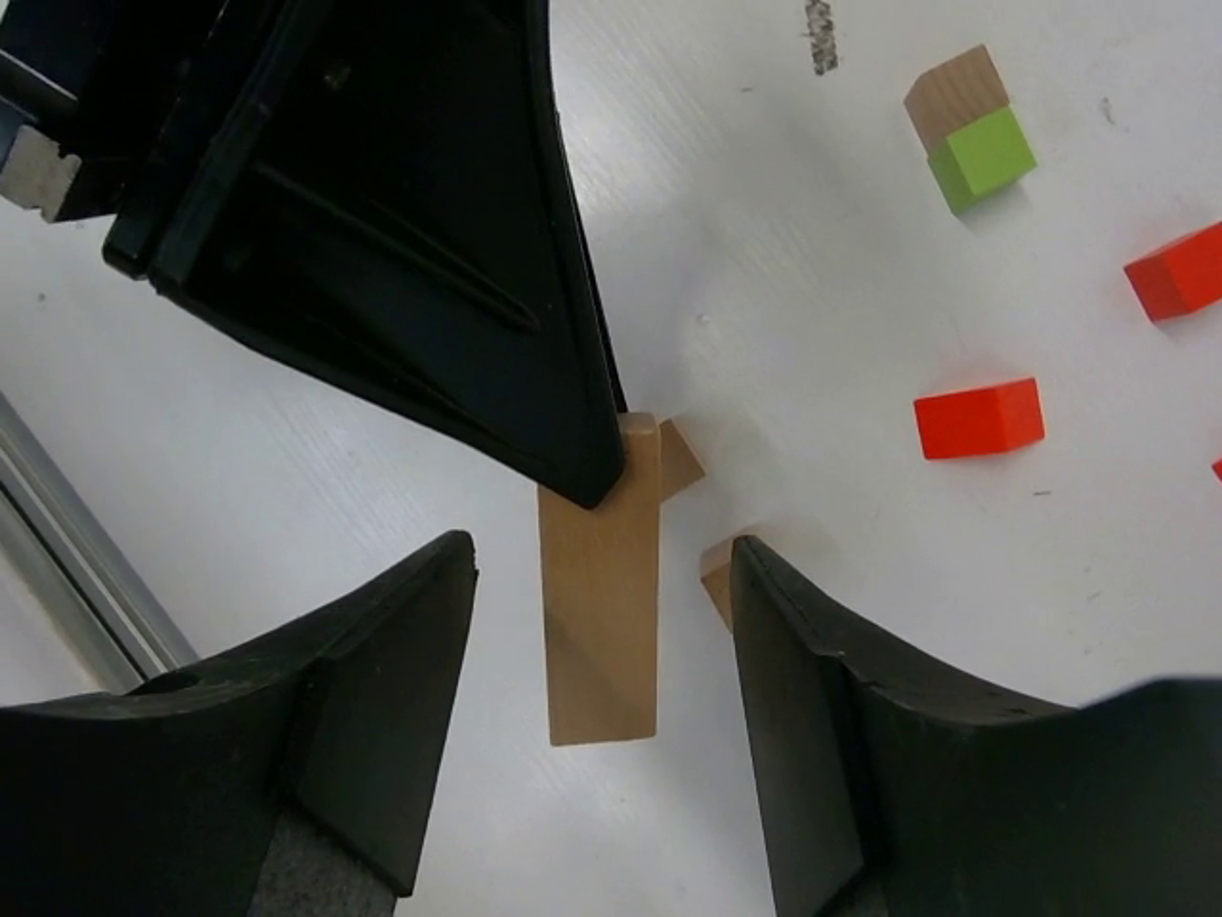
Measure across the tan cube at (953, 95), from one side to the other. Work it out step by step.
True size ≈ 2.4 cm
Edge pixels: (936, 67), (970, 122)
Size in the image = √((970 - 936)² + (122 - 67)²) = 65 px
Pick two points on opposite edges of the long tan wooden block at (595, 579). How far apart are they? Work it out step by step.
True size ≈ 2.4 cm
Edge pixels: (543, 579), (657, 579)
Size in the image = 657 - 543 = 114 px
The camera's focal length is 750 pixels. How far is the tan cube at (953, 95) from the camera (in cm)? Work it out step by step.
Depth = focal length × true size / size in the image = 750 × 2.4 / 65 = 27.7 cm
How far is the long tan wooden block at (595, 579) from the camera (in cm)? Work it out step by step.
Depth = focal length × true size / size in the image = 750 × 2.4 / 114 = 15.8 cm
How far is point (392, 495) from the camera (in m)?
0.332
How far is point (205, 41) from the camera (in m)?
0.093
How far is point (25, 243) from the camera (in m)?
0.344
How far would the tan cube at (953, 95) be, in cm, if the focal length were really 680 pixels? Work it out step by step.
Depth = focal length × true size / size in the image = 680 × 2.4 / 65 = 25.1 cm
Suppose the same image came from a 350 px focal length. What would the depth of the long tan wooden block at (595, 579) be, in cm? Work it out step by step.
Depth = focal length × true size / size in the image = 350 × 2.4 / 114 = 7.4 cm
